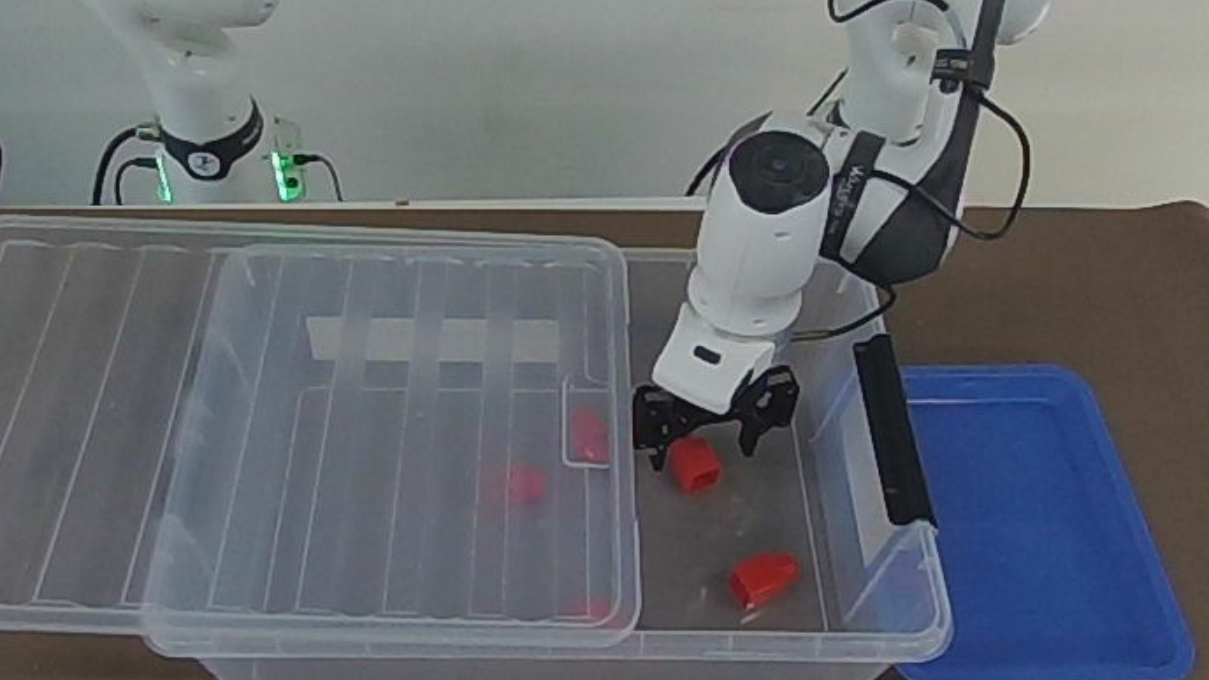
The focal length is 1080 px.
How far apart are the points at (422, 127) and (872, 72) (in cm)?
93.0
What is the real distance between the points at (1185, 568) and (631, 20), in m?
1.198
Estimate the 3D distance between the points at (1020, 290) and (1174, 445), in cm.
22.6
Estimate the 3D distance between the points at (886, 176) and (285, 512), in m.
0.507
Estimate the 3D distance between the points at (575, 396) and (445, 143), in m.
1.195
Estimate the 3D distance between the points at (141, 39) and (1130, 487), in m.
1.103
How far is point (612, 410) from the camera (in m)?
0.873
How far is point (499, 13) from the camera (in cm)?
175.3
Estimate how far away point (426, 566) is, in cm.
78.0
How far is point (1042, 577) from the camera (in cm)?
97.7
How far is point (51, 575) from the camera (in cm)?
76.3
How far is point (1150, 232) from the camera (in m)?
1.247
